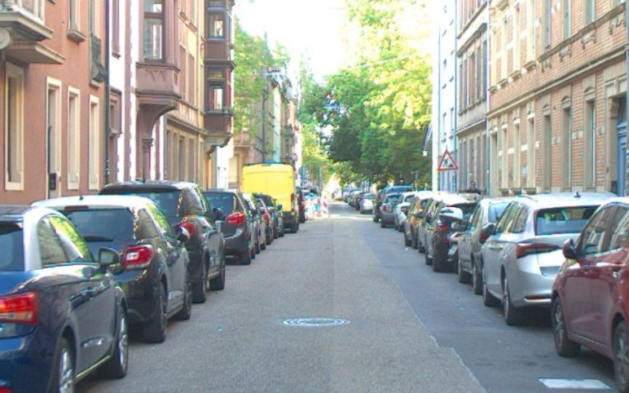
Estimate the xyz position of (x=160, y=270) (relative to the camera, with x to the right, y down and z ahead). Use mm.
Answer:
(-1562, 707, 13391)

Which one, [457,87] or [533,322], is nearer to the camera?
[533,322]

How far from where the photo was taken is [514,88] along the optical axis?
142ft

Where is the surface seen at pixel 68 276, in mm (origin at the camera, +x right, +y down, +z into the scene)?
(-1618, 501, 8755)

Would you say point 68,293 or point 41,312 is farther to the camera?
point 68,293

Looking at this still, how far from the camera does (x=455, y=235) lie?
79.1 ft

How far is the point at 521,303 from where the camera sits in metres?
15.1

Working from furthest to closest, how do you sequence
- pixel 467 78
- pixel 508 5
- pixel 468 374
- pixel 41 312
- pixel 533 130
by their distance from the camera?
pixel 467 78 → pixel 508 5 → pixel 533 130 → pixel 468 374 → pixel 41 312

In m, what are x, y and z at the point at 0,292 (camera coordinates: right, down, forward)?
(-1.91, 0.55, 8.09)

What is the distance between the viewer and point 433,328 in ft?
47.3

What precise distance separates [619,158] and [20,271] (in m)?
21.8

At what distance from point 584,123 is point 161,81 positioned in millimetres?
14823

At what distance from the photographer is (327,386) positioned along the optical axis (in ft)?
32.9

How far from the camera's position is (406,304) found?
17800mm

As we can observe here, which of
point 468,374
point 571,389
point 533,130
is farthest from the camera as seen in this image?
point 533,130

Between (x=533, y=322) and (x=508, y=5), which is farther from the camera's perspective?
(x=508, y=5)

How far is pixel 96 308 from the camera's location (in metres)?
9.44

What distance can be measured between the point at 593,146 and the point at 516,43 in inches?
494

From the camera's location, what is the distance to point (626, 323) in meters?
10.1

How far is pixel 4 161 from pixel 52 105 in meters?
5.04

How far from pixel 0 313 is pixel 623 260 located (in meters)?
4.90

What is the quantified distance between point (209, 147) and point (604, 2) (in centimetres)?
3535

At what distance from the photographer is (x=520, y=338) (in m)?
13.5
